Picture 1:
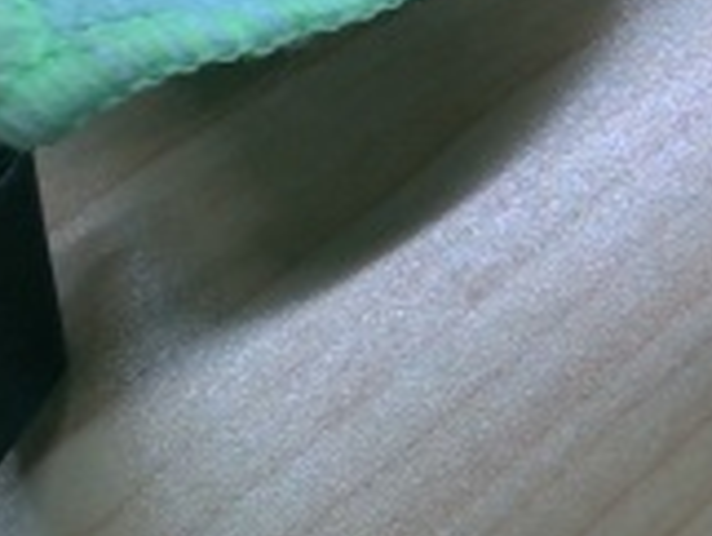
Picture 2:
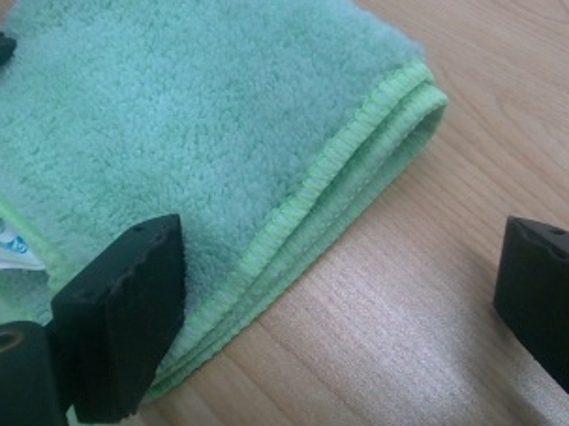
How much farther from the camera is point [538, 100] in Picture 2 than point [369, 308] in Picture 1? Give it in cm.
2.6
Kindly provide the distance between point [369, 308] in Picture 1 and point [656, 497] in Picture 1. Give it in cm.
3.4
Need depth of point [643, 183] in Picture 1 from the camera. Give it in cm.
10.2
